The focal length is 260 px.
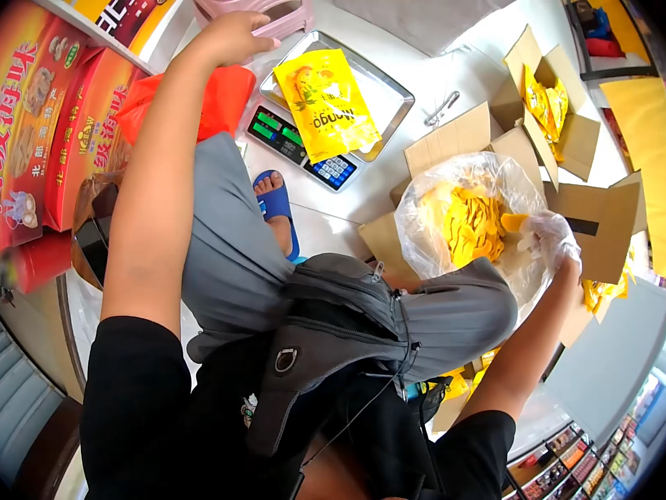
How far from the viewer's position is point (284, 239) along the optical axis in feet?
1.96

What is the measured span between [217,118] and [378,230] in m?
0.43

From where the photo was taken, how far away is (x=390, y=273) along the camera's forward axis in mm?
652

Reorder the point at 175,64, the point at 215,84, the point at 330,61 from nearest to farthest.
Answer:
the point at 175,64 < the point at 215,84 < the point at 330,61

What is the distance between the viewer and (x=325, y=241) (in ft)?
2.35

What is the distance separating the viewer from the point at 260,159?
2.058ft

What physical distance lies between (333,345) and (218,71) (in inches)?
21.87

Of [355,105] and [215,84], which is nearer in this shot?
[215,84]

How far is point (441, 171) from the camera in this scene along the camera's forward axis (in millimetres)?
466

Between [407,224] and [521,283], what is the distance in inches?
15.06

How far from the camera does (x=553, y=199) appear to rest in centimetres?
62.9

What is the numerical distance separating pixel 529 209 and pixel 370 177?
1.472 ft

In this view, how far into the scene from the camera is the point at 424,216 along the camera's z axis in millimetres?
574

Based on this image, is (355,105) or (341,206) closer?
(355,105)

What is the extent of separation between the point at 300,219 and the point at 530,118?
76.0 cm

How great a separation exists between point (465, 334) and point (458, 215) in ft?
1.30

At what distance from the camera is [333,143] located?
0.53 m

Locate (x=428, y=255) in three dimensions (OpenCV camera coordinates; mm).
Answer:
(231, 14, 592)

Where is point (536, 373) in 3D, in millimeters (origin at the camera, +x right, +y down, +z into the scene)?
(302, 182, 256)

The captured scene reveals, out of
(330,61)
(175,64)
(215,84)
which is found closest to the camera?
(175,64)

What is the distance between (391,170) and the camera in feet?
2.32

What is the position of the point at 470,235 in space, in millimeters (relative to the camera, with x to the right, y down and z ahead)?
(415, -42, 696)

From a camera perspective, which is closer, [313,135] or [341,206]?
[313,135]
